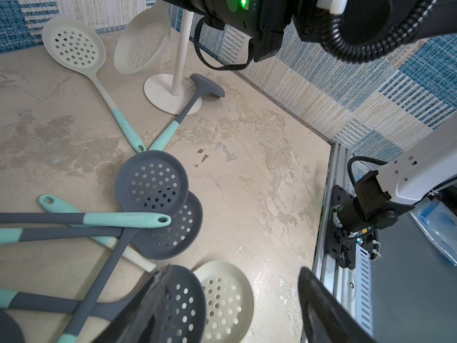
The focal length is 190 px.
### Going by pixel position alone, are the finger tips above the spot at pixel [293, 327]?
yes

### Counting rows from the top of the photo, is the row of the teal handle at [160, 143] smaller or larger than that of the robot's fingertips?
smaller

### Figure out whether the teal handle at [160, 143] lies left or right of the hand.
left

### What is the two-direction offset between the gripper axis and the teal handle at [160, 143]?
14.3 cm left, 4.4 cm down

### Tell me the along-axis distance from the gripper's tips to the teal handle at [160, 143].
29.0 cm

